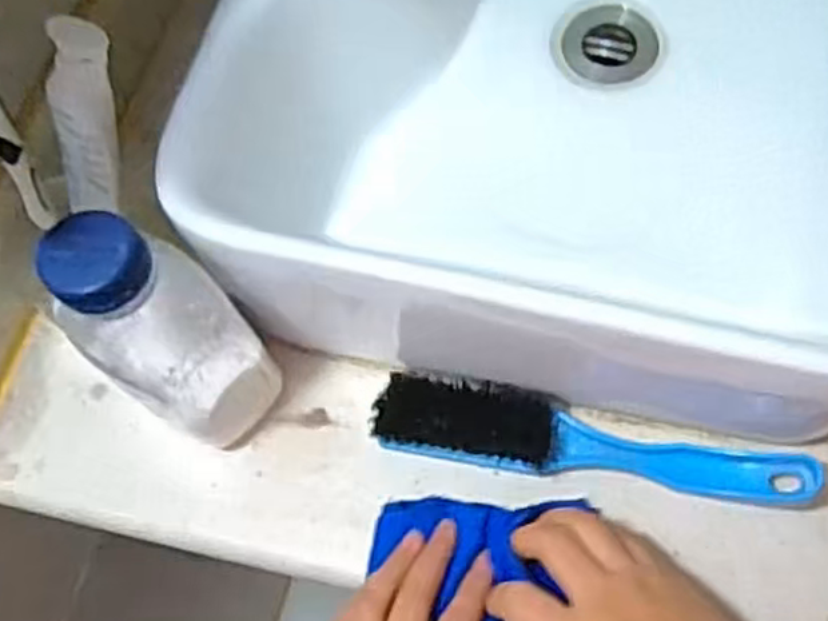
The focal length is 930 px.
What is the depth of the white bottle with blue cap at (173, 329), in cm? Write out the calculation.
Opposite edges: (47, 230), (263, 419)
True size ≈ 13.4 cm
Size in pixels = √((263 − 47)² + (419 − 230)²) = 287 px
Depth = focal length × true size ÷ size in pixels = 930 × 13.4 ÷ 287 = 43.4 cm
